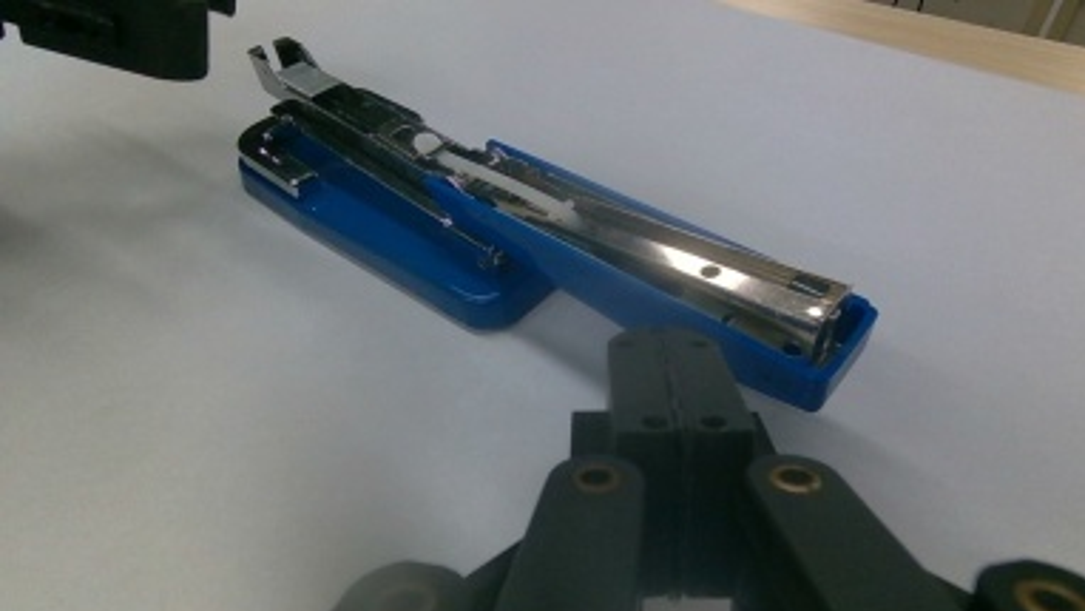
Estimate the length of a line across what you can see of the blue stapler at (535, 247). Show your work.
Real size ≈ 4.4 cm
Edges: (501, 325), (569, 172)
Size in the image = √((569 − 501)² + (325 − 172)²) = 167 px
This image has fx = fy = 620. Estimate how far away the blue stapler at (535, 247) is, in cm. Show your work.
Depth = focal length × real size ÷ size in the image = 620 × 4.4 ÷ 167 = 16.3 cm
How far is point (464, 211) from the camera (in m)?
0.16
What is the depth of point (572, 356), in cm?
16.2
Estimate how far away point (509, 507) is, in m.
0.13
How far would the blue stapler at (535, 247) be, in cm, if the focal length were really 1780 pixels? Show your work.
Depth = focal length × real size ÷ size in the image = 1780 × 4.4 ÷ 167 = 46.9 cm
